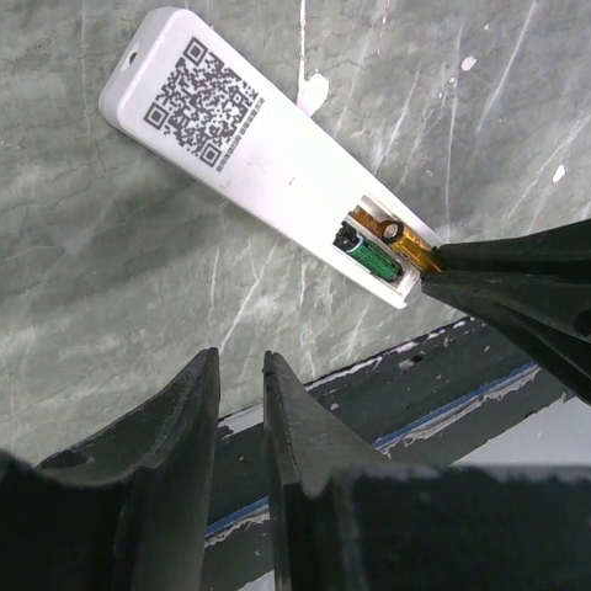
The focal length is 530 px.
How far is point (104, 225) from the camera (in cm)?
16.8
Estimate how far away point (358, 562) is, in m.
0.032
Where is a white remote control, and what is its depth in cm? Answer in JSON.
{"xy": [257, 129], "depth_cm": 15.8}
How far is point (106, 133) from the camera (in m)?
0.157
